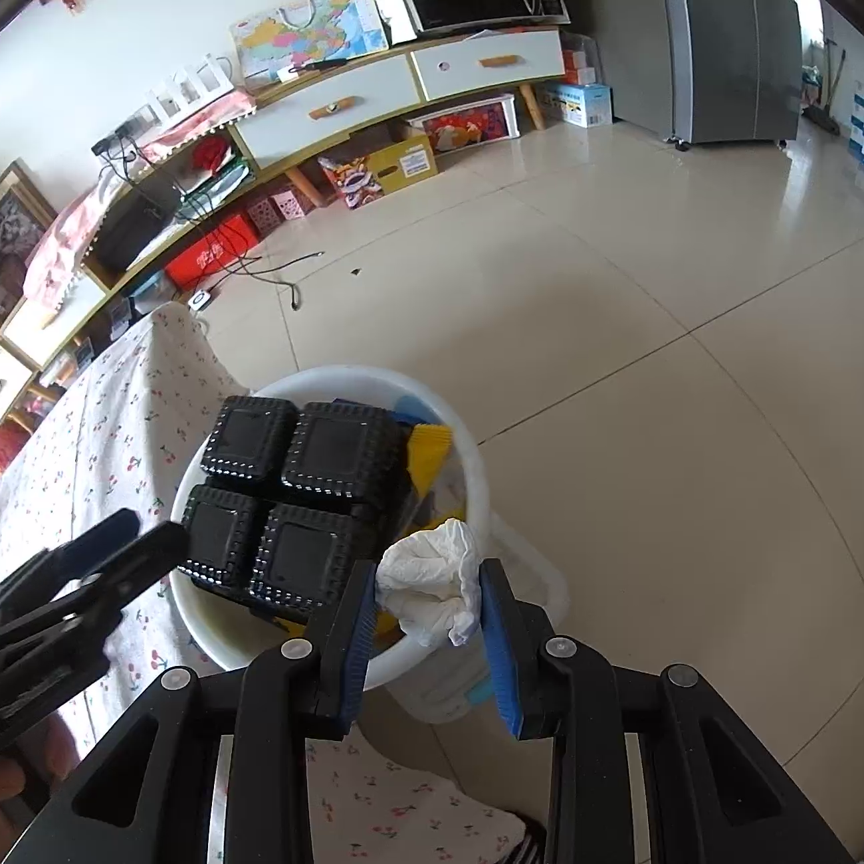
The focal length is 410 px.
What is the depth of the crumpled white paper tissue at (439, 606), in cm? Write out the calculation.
Real size ≈ 3.6 cm
Endpoints: (412, 534), (454, 646)
Apparent size = √((454 − 412)² + (646 − 534)²) = 120 px
Distance from the camera = focal length × real size / apparent size = 410 × 3.6 / 120 = 12.3 cm
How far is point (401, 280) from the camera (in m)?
0.730
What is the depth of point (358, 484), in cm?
17.9
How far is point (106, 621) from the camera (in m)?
0.100
